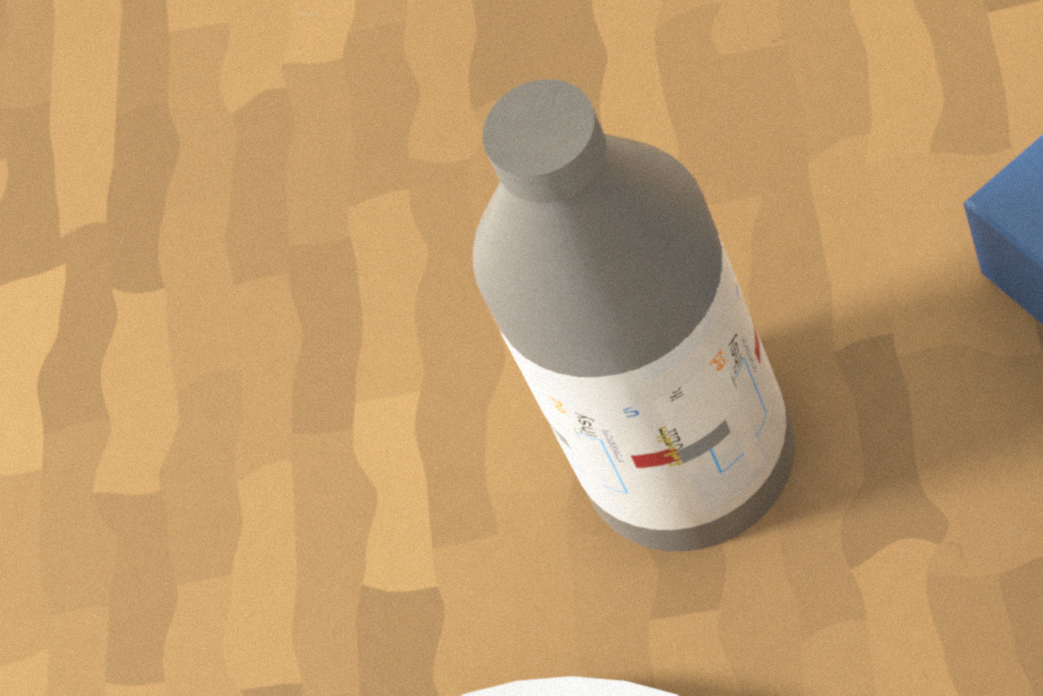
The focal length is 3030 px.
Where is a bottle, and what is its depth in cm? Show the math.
Location: (628, 324)
Endpoints: (518, 365), (728, 260)
Size in pixels = sqrt((728 - 518)^2 + (365 - 260)^2) = 235 px
True size: about 6.5 cm
Distance from the camera = focal length * true size / size in pixels = 3030 * 6.5 / 235 = 83.8 cm
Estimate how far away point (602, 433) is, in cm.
85.9
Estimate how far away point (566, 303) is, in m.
0.81
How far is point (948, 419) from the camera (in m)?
0.92
